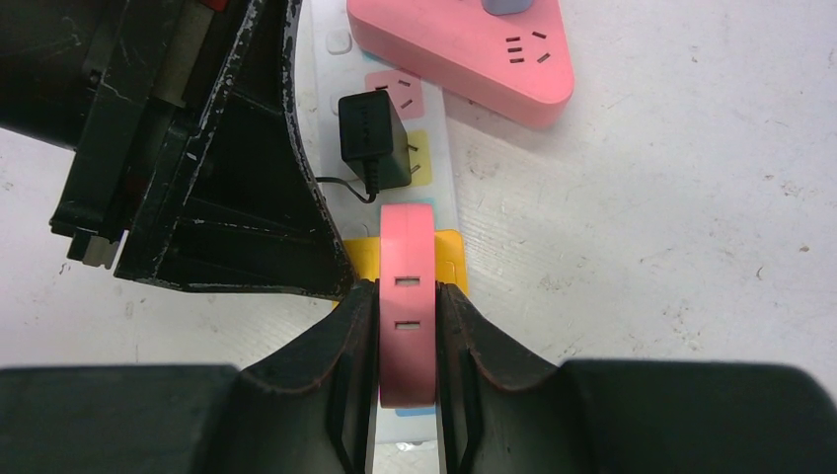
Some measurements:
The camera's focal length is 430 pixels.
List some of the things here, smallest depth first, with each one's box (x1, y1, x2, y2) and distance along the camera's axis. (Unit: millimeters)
1. black power adapter: [339, 90, 412, 198], 203 mm
2. pink power strip: [347, 0, 574, 128], 225 mm
3. white power strip: [310, 0, 459, 443], 289 mm

